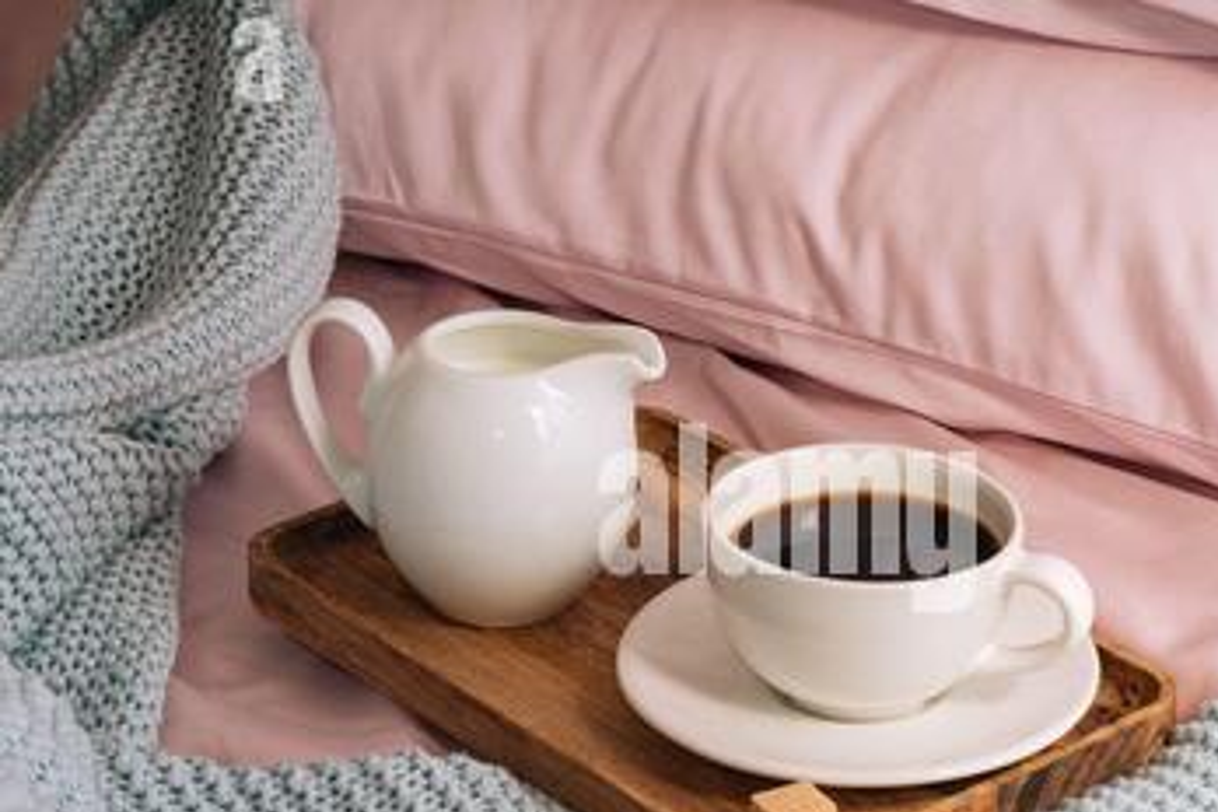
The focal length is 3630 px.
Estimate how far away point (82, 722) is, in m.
1.155
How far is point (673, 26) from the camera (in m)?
1.343
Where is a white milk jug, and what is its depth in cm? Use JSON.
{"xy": [488, 453], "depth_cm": 115.9}
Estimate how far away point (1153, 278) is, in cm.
121.0
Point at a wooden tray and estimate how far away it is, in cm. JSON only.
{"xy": [631, 761], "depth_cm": 112.0}
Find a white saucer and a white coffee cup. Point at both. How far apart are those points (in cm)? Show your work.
White saucer: at (834, 750), depth ≈ 110.7 cm
White coffee cup: at (876, 617), depth ≈ 108.7 cm
Offset across the image ≈ 4.3 cm
Depth offset = 110.7 − 108.7 = 2.0 cm
Total distance = √(offset across the image² + depth offset²) = √(4.3² + 2.0²) = 4.7 cm
